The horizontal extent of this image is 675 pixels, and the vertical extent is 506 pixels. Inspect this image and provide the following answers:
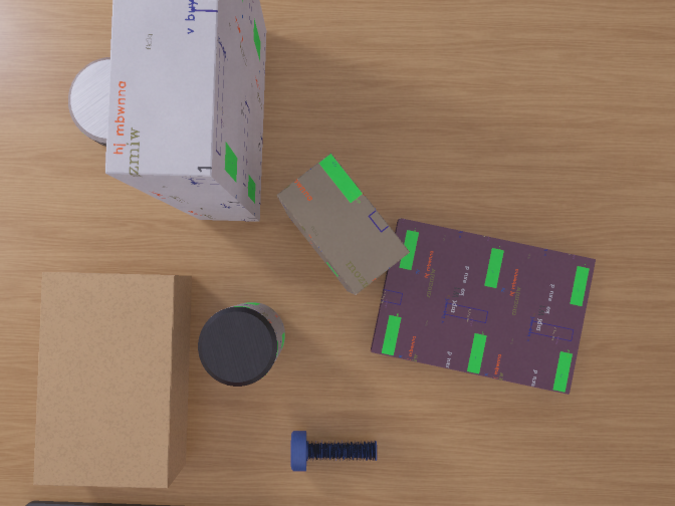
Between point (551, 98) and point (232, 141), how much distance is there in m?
0.376

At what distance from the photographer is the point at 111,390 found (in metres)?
0.589

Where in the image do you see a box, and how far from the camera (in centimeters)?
(113, 380), 59.0 centimeters

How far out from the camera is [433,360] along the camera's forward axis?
66.1cm

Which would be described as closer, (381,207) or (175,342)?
(175,342)

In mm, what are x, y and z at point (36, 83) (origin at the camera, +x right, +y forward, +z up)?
(-306, 679, 172)

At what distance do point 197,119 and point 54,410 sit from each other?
1.117 feet

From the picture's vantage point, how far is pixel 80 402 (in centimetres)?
58.8

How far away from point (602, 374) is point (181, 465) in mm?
424

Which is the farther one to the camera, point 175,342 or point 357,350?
point 357,350

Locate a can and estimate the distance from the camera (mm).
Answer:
(241, 343), 552 mm

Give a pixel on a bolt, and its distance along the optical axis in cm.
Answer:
[327, 451], 64.4 cm

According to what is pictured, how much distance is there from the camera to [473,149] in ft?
2.251

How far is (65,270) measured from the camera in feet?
2.206

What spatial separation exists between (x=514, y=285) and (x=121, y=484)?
1.344ft

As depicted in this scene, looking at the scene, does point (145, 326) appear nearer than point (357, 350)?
Yes

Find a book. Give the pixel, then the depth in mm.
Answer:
[484, 306], 665 mm

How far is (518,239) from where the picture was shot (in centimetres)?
68.3

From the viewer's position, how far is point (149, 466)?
1.927ft

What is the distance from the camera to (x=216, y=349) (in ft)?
1.809

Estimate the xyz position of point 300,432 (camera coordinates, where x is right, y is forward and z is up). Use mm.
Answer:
(-35, 649, -173)
